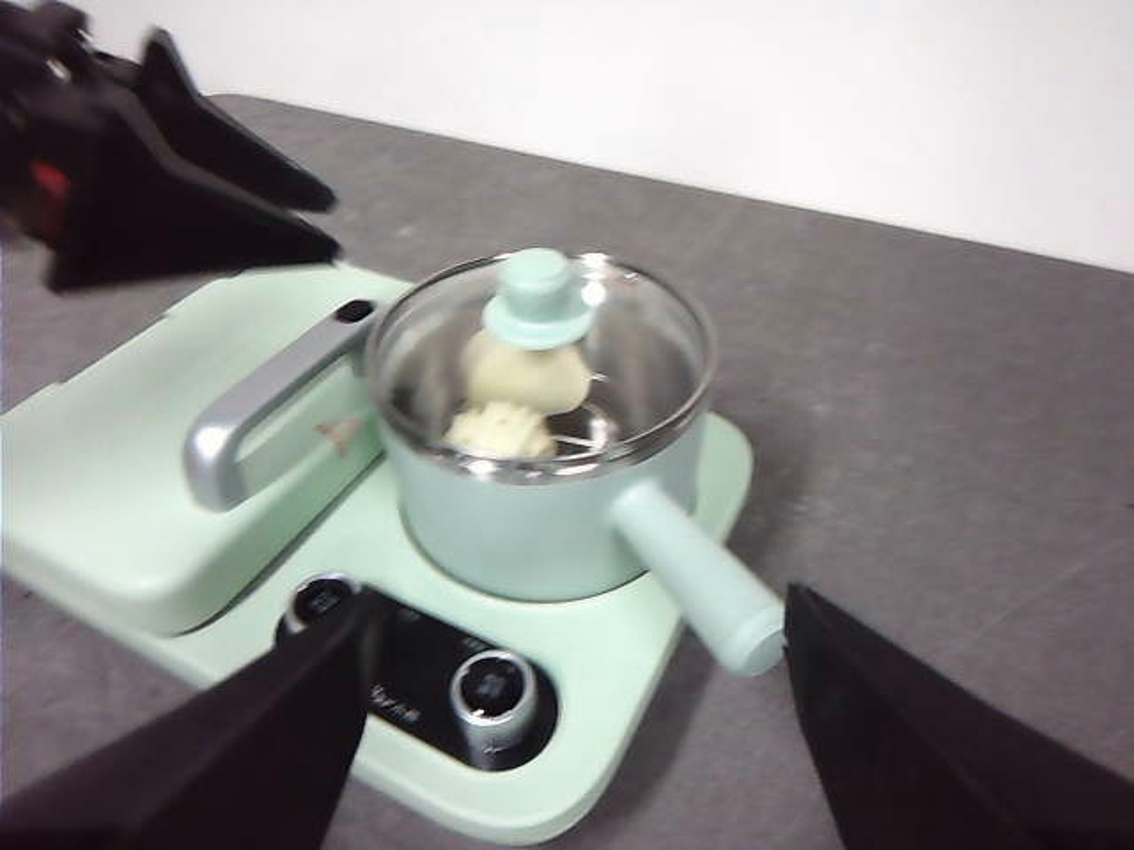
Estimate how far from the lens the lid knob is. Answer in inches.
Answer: 13.1
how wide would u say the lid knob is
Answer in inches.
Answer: 1.5
